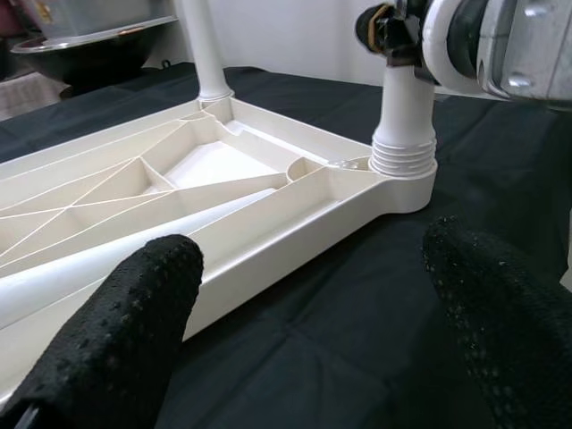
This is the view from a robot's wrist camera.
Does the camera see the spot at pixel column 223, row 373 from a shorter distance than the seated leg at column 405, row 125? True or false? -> true
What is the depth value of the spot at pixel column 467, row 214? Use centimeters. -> Estimated at 27 cm.
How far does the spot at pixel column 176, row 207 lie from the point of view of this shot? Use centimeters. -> Looks like 28 cm.
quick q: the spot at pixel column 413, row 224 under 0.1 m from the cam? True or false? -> false
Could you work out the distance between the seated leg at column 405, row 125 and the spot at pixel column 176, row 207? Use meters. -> Close to 0.18 m.
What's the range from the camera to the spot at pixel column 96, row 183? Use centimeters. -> It's roughly 35 cm from the lens.
